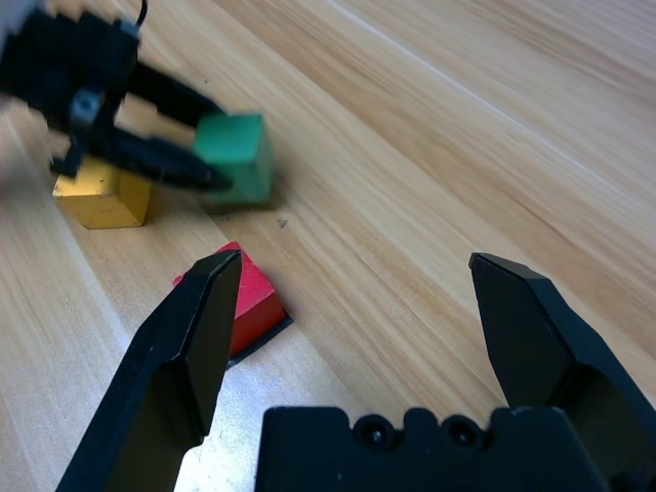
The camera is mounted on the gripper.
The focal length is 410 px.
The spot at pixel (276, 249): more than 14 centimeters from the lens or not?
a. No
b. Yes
b.
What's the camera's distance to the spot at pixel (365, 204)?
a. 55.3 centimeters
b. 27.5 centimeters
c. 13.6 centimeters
b.
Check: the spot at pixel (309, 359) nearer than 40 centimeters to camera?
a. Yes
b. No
a.
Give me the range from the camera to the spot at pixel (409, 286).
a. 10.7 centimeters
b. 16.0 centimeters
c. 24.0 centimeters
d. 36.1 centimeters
c.
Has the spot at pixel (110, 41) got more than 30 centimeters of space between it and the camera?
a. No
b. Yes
a.
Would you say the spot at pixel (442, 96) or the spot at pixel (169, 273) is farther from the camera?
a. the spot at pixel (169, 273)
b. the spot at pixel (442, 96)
b.
